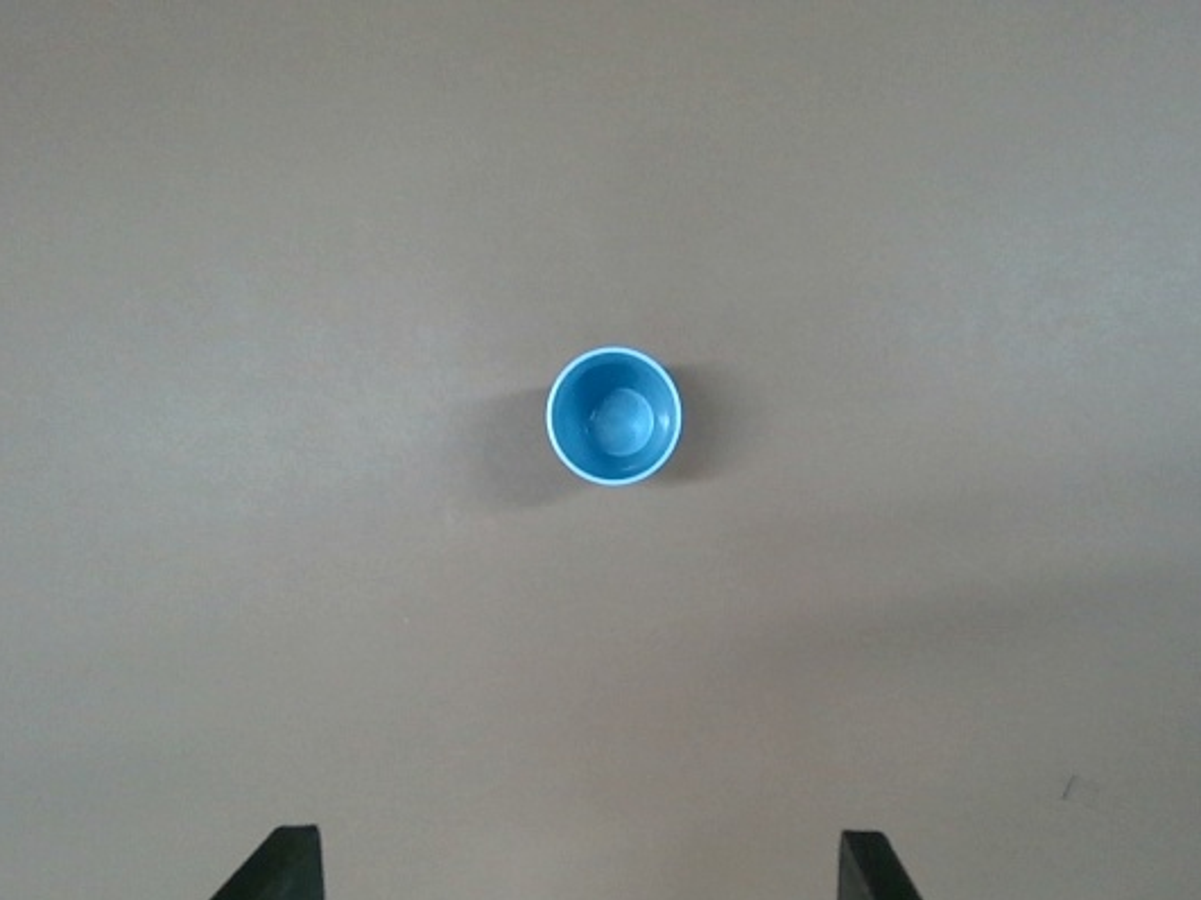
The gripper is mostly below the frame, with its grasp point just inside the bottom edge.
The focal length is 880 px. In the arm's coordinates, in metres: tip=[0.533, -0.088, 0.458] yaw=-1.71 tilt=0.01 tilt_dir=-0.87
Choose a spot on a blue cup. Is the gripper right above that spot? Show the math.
Blue cup: pixel (616, 412)
Spot straight below the gripper: (618, 589)
Gap right in the image: about 0.002 m
Gap up in the image: about 0.119 m
Image right, in the arm's axes = (cos(yaw), sin(yaw)) = (cos(-1.71), sin(-1.71)) = (-0.139, -0.990)
Image up, in the arm's axes = (-sin(yaw), cos(yaw)) = (0.990, -0.139)
Move = gap right * image right + gap up * image up = 0.002 * (-0.139, -0.990) + 0.119 * (0.990, -0.139) = (0.118, -0.019) m
New position = tip + move = (0.533, -0.088) + (0.118, -0.019) = (0.651, -0.107) m
Length of the move = sqrt(0.118^2 + (-0.019)^2) = 0.120 m
Lined up (within 0.02 m)? 0.120 >= 0.02, so no
